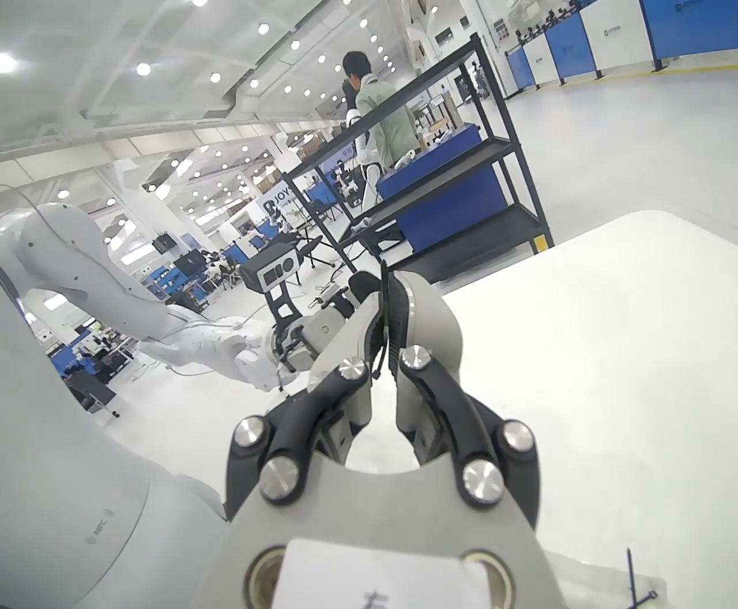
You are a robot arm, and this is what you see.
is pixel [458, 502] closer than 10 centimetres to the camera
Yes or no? yes
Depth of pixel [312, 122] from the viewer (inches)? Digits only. 237
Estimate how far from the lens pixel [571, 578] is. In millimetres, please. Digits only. 196
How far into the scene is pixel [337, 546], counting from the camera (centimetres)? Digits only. 5
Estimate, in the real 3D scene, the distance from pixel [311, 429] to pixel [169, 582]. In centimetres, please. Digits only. 48
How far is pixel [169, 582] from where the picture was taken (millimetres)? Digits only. 321
